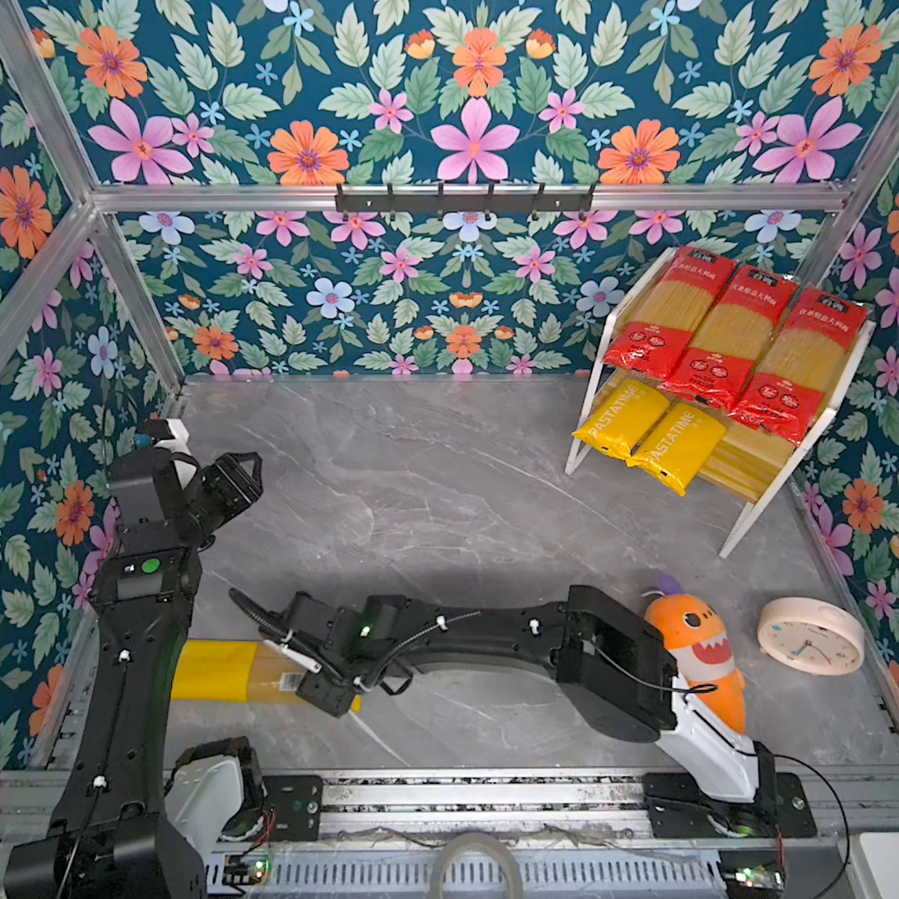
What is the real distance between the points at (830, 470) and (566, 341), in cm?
51.4
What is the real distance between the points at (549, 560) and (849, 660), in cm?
42.2
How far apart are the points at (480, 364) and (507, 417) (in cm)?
14.1
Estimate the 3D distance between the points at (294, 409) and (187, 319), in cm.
26.6
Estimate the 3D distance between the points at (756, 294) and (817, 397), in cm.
18.4
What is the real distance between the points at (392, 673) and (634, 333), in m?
0.51
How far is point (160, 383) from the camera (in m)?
1.25
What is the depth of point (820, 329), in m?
0.79
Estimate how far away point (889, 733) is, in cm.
82.6
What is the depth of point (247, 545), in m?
1.00
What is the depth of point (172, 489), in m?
0.61
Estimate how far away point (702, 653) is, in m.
0.80
